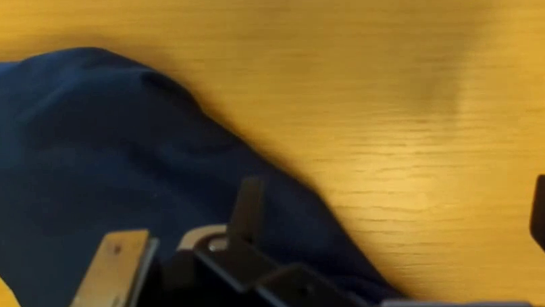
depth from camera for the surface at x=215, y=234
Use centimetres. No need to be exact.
Approximately 12cm.

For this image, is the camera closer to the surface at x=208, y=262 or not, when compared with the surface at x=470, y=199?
Yes.

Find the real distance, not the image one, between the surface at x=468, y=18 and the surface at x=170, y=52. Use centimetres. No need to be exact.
My estimate is 14cm.

